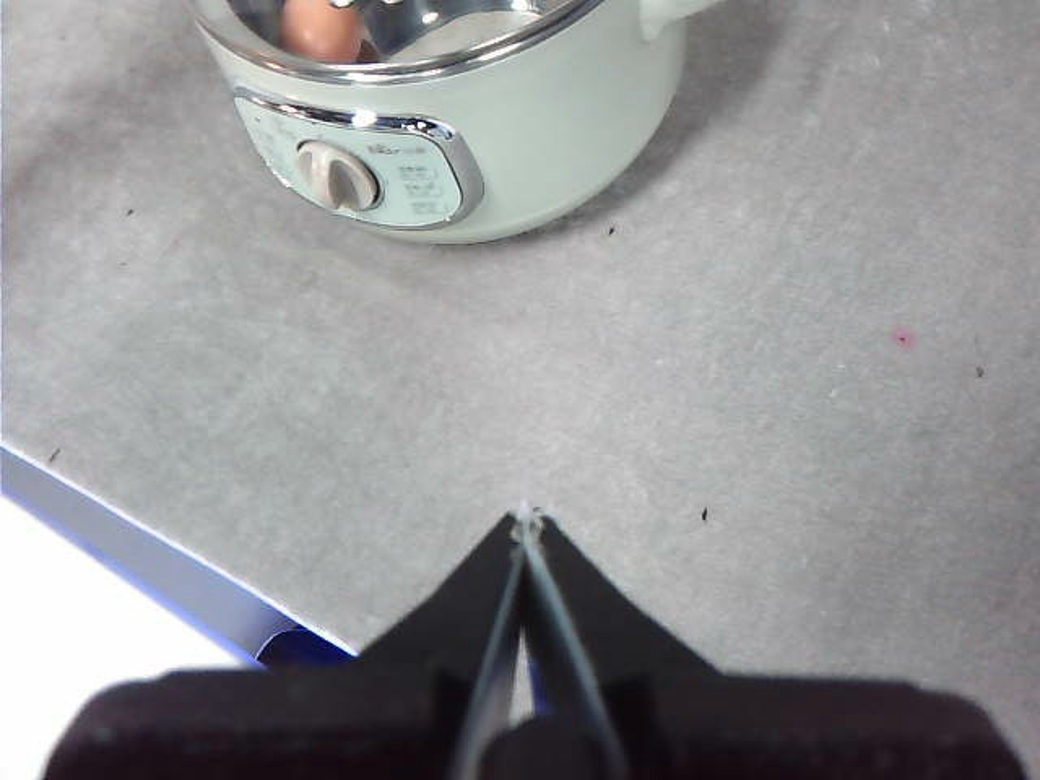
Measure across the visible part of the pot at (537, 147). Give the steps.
True span ~ 21.6 cm
Edge pixels: (241, 121), (662, 121)
Span in pixels = 662 - 241 = 421 px
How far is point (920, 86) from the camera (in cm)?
41.3
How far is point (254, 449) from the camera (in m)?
0.389
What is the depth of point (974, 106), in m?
0.403
